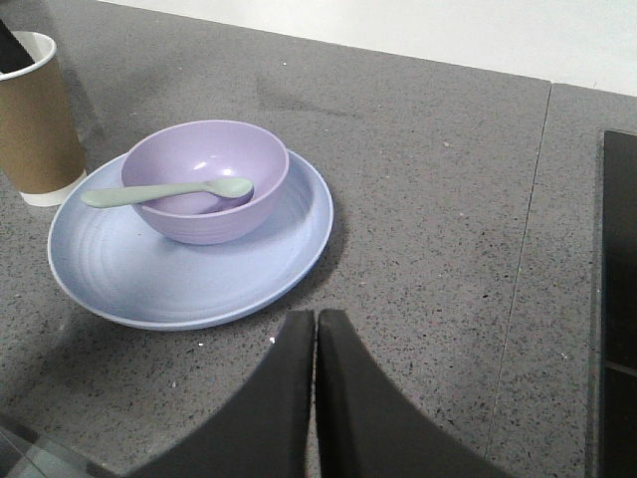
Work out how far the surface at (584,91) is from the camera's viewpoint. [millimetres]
Roughly 597 mm.
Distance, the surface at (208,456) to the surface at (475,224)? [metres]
Roughly 0.392 m.
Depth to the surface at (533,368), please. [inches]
Roughly 12.7 in.
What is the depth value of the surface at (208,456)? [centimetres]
Roughly 6.2 cm.
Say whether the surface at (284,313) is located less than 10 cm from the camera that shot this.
No.
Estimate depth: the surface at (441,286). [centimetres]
Roughly 37.3 cm.
